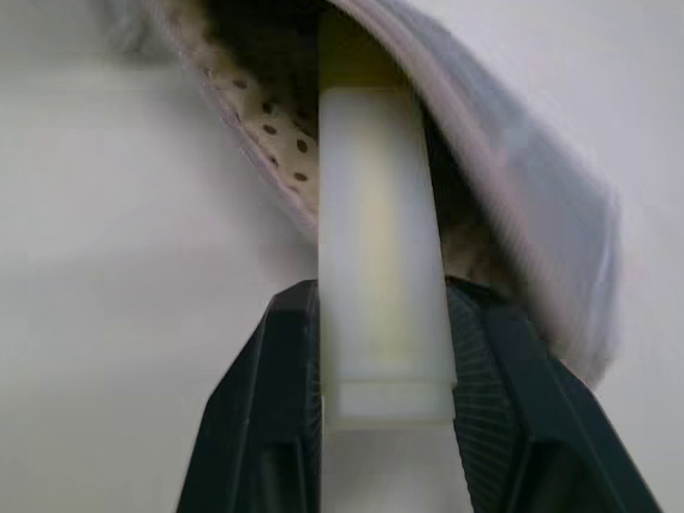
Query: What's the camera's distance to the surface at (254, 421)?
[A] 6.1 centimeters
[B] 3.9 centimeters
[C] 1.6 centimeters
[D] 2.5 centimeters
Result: [A] 6.1 centimeters
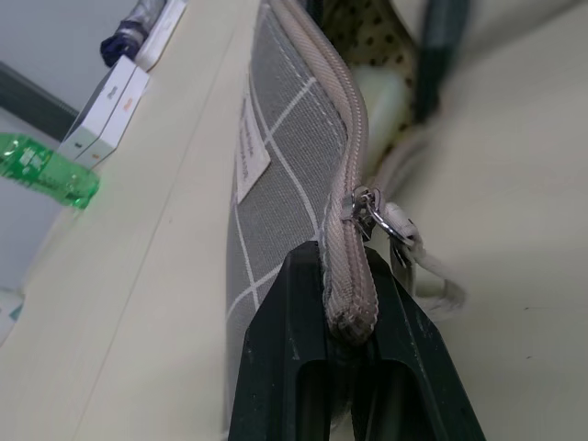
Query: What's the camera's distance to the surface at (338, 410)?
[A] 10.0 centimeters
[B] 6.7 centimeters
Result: [B] 6.7 centimeters
